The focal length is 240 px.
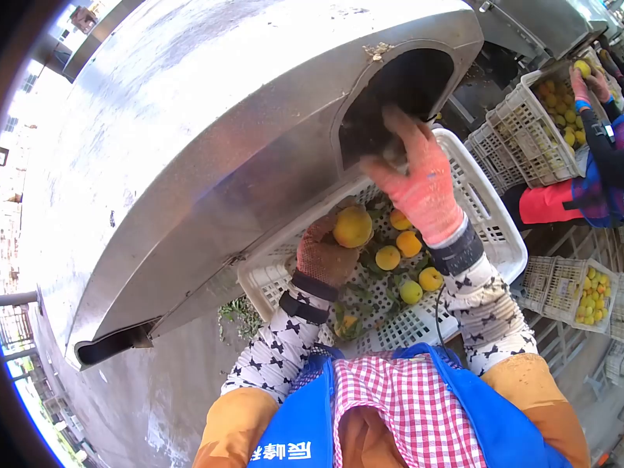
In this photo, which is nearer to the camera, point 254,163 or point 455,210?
point 254,163

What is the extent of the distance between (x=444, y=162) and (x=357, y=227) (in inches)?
6.02

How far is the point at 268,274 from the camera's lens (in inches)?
22.06

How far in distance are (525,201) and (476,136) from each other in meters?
0.417

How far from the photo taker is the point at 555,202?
19.02 inches

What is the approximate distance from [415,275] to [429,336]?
26.7cm

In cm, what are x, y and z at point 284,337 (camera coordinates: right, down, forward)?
(-4.2, 14.3, 31.3)

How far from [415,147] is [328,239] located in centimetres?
18.3

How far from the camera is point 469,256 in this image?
226 millimetres

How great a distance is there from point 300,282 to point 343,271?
6.4 centimetres

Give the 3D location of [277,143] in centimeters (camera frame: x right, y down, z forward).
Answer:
(-3.0, -7.2, 18.4)

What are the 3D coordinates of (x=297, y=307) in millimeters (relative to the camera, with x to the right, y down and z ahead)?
(-22, 99, 318)

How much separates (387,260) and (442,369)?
466mm

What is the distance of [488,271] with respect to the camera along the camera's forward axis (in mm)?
231

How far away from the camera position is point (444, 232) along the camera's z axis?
231 millimetres

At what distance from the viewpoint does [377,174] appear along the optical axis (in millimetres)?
242

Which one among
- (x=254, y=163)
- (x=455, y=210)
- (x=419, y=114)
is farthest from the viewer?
(x=419, y=114)

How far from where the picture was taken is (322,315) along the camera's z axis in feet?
1.085

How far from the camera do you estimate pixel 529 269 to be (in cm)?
106.4

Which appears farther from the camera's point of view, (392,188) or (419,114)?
(419,114)

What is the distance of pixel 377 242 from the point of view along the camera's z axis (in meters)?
0.660

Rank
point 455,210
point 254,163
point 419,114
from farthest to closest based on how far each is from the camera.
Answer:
point 419,114, point 455,210, point 254,163
